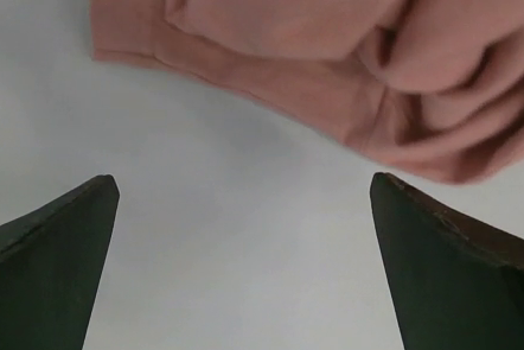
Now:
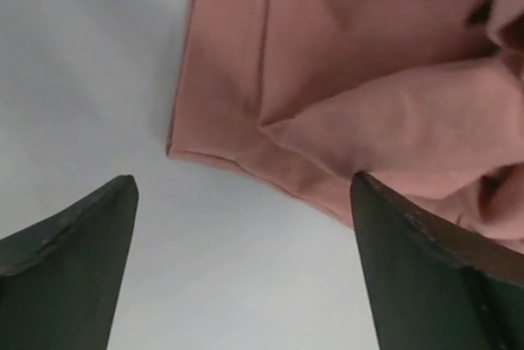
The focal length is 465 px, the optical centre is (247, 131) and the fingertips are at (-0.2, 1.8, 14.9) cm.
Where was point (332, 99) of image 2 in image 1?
out of view
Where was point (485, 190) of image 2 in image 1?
[385, 43]
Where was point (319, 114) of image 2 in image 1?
out of view
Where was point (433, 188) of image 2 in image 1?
[330, 47]
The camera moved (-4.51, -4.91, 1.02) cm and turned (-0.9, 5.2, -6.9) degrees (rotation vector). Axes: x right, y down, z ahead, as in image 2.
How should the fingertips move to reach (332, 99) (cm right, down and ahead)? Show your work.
Same point in image 1: out of view, so can't triangulate
Depth by eye ≈ 14.5 cm
Right of the camera = (x - centre x) * depth / focal length = (332 - 247) * 14.5 / 465 = 2.7 cm
Down from the camera = (y - centre y) * depth / focal length = (99 - 131) * 14.5 / 465 = -1.0 cm
Offset = (right, down, depth) - fingertips = (2.7, -1.0, 14.5) - (-0.2, 1.8, 14.9) = (2.9, -2.8, -0.4) cm
Between the fingers? no
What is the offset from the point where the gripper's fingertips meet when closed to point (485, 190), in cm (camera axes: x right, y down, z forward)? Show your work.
Same point in image 1: (385, 43)
Lens distortion: small
With the camera's turn undone = (385, 43) rotated by (0.9, -5.2, 6.9) degrees = (350, 52)
Disparity in y = 52 - 190 = -138 px
Pixels from centre = 52 - 131 = -79 px
Depth = (focal length * move down - pixels from centre * move ahead) / disparity = (465 * (-4.91) - (-79) * 1.02) / (-138) = (-2283.15 - (-80.58)) / (-138) = -2202.57 / (-138) = 16.0 cm
Right of the camera = (x - centre x) * depth / focal length = (485 - 247) * 16.0 / 465 = 8.2 cm
Down from the camera = (y - centre y) * depth / focal length = (190 - 131) * 16.0 / 465 = 2.0 cm
Offset = (right, down, depth) - fingertips = (8.2, 2.0, 16.0) - (-0.2, 1.8, 14.9) = (8.4, 0.2, 1.1) cm
Between the fingers? no
